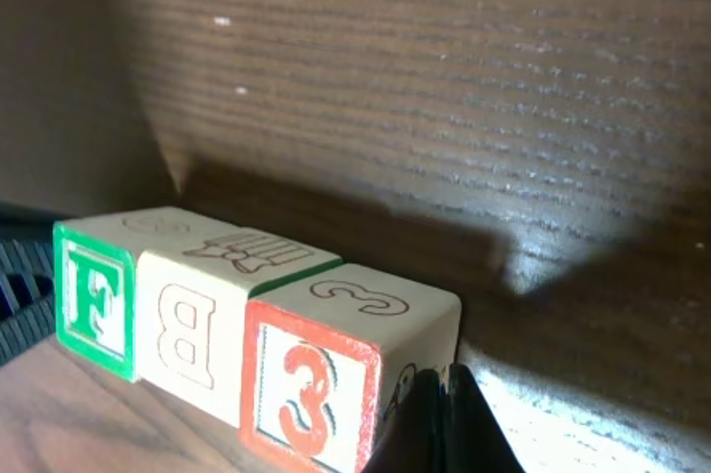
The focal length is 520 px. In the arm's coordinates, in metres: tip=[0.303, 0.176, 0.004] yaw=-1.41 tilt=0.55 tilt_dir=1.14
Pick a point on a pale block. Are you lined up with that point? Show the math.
Pale block: at (349, 328)
Going straight down, the gripper lands at: (466, 377)
Gap right in the picture ≈ -0.008 m
Gap up in the picture ≈ 0.019 m
Picture right, in the arm's axes = (cos(yaw), sin(yaw)) = (cos(-1.41), sin(-1.41)) = (0.160, -0.987)
Picture up, in the arm's axes = (-sin(yaw), cos(yaw)) = (0.987, 0.160)
Move = gap right × picture right + gap up × picture up = -0.008 × (0.160, -0.987) + 0.019 × (0.987, 0.160) = (0.017, 0.011) m
Goal = tip + move = (0.303, 0.176) + (0.017, 0.011) = (0.320, 0.187) m
Length of the move = √(0.017² + 0.011²) = 0.02025 m
Lined up (within 0.02 m)? 0.02025 ≥ 0.02, so no
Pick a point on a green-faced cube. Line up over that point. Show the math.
Green-faced cube: at (101, 242)
Going straight down, the gripper lands at: (466, 377)
Gap right in the picture ≈ -0.070 m
Gap up in the picture ≈ 0.028 m
Picture right, in the arm's axes = (cos(yaw), sin(yaw)) = (cos(-1.41), sin(-1.41)) = (0.160, -0.987)
Picture up, in the arm's axes = (-sin(yaw), cos(yaw)) = (0.987, 0.160)
Move = gap right × picture right + gap up × picture up = -0.070 × (0.160, -0.987) + 0.028 × (0.987, 0.160) = (0.016, 0.074) m
Goal = tip + move = (0.303, 0.176) + (0.016, 0.074) = (0.319, 0.250) m
Length of the move = √(0.016² + 0.074²) = 0.076 m
Lined up already (within 0.02 m)? 0.076 ≥ 0.02, so no
